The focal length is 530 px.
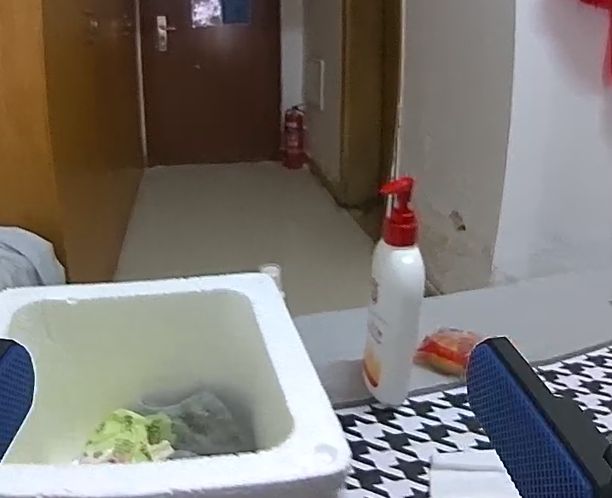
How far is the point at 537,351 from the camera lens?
50.0cm

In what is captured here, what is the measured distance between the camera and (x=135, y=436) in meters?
0.278

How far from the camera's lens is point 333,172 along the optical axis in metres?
3.077

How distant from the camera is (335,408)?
1.425 ft

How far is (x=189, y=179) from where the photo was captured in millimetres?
3370

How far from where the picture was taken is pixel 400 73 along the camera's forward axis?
2009 millimetres

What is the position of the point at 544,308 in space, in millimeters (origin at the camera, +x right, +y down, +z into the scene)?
(282, 75, 574)

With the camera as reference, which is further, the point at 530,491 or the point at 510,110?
the point at 510,110

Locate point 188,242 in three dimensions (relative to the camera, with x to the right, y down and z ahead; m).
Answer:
(-0.564, -0.026, 2.494)

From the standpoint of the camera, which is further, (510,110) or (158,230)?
(158,230)

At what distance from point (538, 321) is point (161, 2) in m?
3.417

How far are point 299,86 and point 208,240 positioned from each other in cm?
166.7

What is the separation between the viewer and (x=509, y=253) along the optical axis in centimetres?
150.4

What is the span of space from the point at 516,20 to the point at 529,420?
4.592 ft

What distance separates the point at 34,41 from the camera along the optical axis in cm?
108.1

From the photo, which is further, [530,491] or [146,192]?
[146,192]

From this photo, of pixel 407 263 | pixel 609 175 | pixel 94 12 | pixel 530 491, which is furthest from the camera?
pixel 94 12

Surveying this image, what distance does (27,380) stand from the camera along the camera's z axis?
99 millimetres

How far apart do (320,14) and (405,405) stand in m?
3.027

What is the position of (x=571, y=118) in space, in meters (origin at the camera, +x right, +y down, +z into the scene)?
(0.790, -0.357, 1.368)

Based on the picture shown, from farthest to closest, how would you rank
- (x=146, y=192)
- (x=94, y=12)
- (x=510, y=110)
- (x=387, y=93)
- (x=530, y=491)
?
(x=146, y=192) > (x=387, y=93) > (x=94, y=12) > (x=510, y=110) > (x=530, y=491)

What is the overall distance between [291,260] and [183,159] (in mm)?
1704

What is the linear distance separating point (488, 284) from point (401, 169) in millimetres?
750
